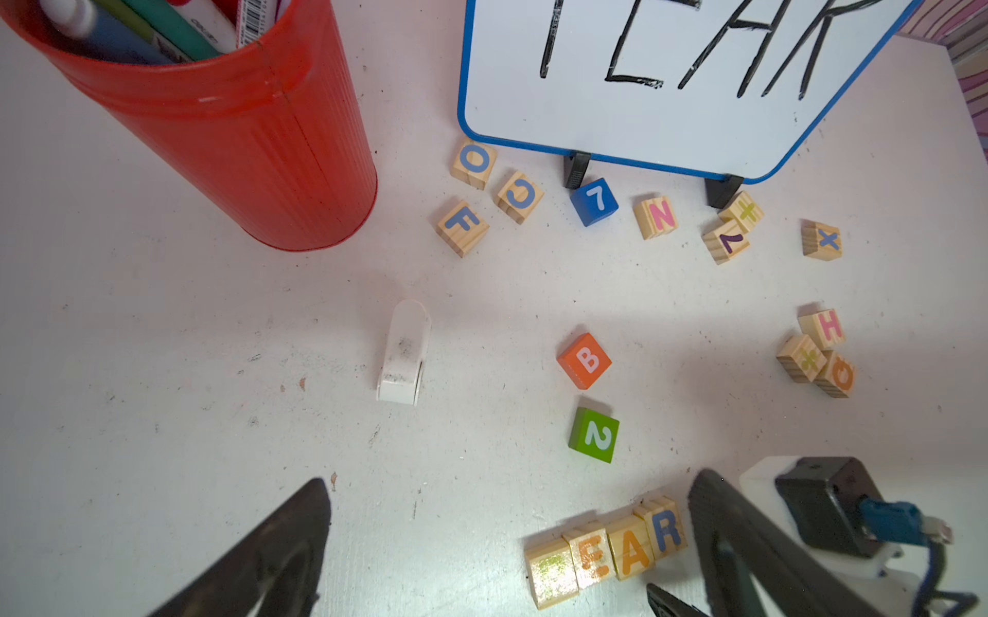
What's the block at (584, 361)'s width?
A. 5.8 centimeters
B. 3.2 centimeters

B. 3.2 centimeters

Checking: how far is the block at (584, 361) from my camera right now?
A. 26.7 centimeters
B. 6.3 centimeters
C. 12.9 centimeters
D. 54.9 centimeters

A. 26.7 centimeters

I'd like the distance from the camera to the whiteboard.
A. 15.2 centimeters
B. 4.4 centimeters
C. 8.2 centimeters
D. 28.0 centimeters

D. 28.0 centimeters

